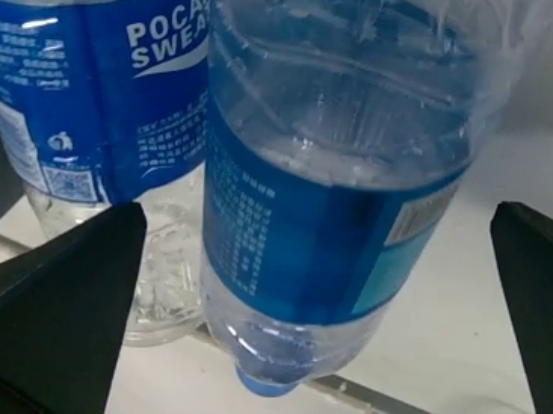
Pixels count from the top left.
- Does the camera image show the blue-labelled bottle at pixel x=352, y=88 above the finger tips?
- Yes.
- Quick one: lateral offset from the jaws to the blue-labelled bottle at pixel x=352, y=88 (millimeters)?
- Roughly 7 mm to the right.
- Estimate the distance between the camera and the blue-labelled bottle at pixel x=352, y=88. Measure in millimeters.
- Roughly 104 mm.
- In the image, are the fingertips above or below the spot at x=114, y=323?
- The fingertips appear above the spot at x=114, y=323 in the image.
